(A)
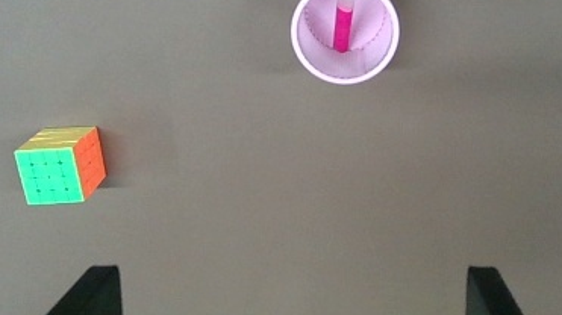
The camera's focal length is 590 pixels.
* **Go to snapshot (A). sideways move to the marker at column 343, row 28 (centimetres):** right by 2
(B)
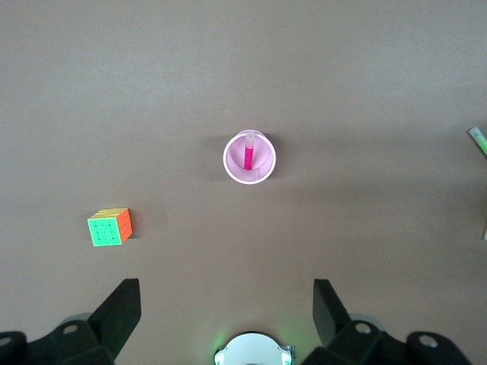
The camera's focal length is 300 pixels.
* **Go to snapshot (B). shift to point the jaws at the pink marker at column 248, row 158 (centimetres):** right by 1, up by 8
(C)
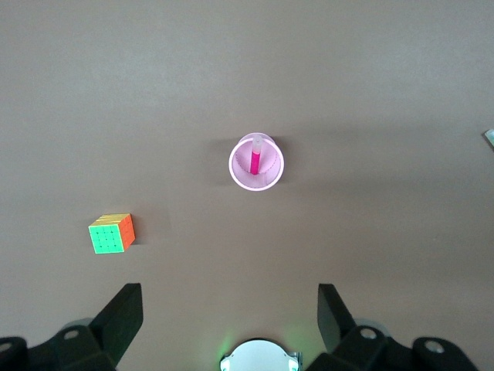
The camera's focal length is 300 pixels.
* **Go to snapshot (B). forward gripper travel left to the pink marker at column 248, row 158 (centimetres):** 40
